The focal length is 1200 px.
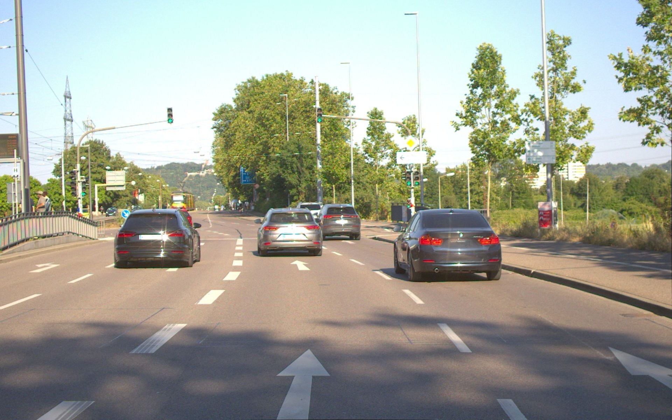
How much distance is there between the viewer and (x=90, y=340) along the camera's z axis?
536 inches

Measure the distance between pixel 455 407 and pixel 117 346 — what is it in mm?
5133

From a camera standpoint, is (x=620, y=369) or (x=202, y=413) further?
(x=620, y=369)

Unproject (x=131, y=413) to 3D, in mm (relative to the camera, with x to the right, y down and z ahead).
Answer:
(-1503, 1539, 8922)

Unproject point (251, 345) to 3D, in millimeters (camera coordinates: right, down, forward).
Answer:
(-901, 1516, 13095)

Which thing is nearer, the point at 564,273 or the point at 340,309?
the point at 340,309

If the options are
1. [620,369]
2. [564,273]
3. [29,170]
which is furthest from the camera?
[29,170]

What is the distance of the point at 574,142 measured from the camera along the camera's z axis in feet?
147

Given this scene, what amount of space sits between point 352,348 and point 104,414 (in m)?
4.38

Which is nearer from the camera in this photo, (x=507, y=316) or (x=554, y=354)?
(x=554, y=354)

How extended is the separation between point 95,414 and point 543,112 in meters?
37.0

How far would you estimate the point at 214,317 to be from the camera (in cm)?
1632

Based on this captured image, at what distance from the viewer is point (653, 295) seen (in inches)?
705

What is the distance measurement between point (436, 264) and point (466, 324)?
22.6 feet

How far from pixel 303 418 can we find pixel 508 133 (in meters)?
48.4

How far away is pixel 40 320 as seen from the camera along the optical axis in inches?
626

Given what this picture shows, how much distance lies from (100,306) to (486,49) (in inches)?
1592

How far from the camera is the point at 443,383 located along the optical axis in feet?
34.1

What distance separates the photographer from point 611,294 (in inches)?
760

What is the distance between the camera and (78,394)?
9.79 m

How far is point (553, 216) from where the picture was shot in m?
40.2

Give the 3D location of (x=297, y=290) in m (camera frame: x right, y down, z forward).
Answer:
(-0.64, 1.49, 21.28)

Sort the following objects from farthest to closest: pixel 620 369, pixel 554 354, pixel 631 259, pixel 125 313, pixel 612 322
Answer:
1. pixel 631 259
2. pixel 125 313
3. pixel 612 322
4. pixel 554 354
5. pixel 620 369
